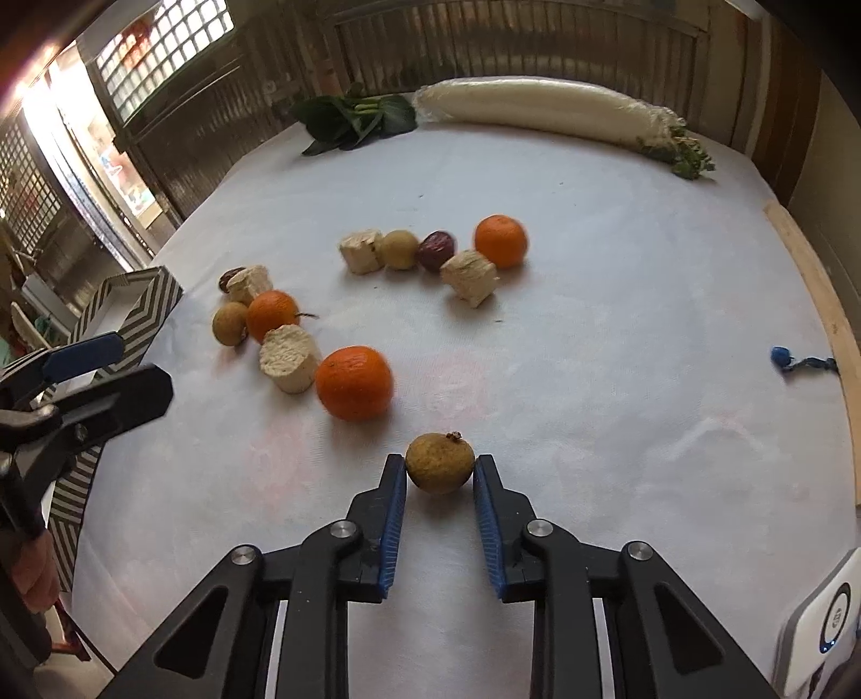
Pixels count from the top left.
Test: the brown longan @ column 440, row 464 width greater than 4.5 cm?
Answer: no
Compute the depth of the white radish @ column 544, row 108 in camera coordinates.
Answer: 24.9 cm
Straight-line distance, the date @ column 437, row 250 to the white radish @ column 544, row 108?
Answer: 25.7 cm
